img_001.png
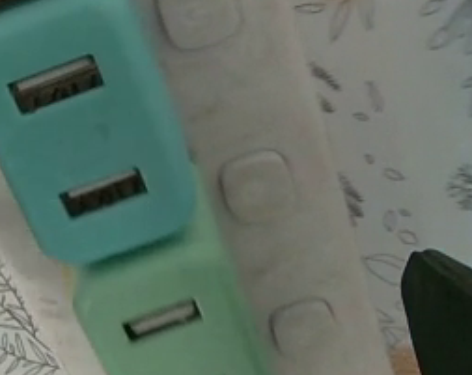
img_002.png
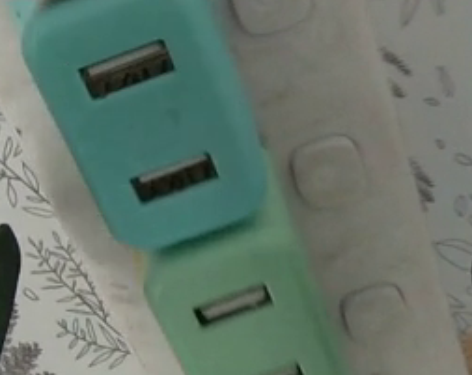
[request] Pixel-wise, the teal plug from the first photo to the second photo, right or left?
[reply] right
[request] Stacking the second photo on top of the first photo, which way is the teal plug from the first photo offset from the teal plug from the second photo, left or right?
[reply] left
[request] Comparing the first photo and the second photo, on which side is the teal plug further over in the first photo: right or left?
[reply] left
